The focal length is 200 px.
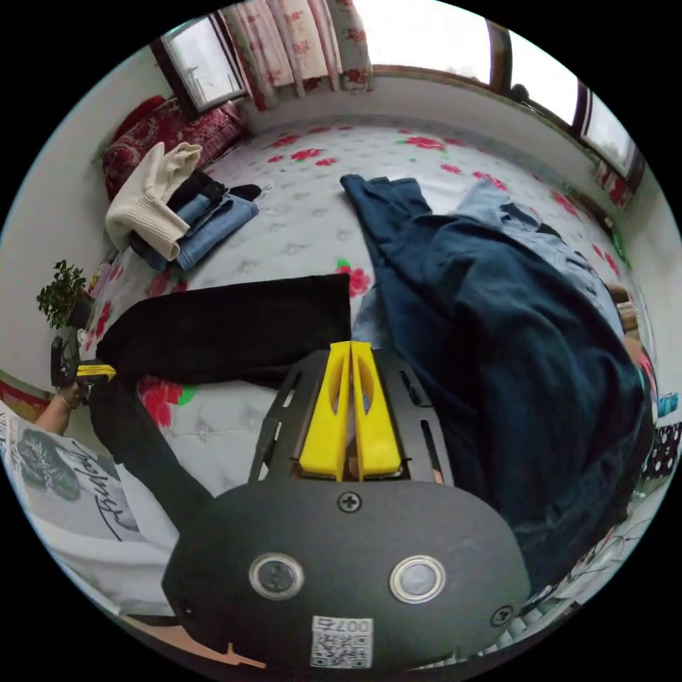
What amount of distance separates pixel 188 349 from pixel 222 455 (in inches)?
8.33

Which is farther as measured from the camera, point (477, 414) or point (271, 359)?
point (271, 359)

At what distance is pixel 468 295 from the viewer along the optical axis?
140 mm

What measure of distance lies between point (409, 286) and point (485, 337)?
0.136 m

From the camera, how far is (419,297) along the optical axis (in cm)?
21.5

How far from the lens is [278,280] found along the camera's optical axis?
0.335 meters

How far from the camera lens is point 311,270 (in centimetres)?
35.3

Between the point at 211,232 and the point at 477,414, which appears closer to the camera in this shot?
the point at 477,414

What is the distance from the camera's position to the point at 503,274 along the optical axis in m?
0.141

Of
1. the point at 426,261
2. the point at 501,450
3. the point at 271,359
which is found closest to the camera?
the point at 501,450

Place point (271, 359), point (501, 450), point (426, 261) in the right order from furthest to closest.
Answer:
point (271, 359)
point (426, 261)
point (501, 450)

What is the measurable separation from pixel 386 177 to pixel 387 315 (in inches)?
17.42

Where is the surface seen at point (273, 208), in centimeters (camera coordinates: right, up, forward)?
(-18.8, 38.1, 44.4)

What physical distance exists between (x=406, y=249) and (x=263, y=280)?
0.270 m

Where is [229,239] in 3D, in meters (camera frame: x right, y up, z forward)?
(-0.298, 0.289, 0.429)

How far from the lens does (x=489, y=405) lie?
0.121 m

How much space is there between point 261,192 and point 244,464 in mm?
719

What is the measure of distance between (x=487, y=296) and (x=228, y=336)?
371 millimetres

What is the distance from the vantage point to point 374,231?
34.9 cm

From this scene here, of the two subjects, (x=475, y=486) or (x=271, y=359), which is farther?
(x=271, y=359)

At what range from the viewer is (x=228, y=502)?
0.041 meters

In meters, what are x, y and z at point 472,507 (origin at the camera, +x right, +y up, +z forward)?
(0.036, -0.044, 0.038)

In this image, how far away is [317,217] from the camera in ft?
1.322
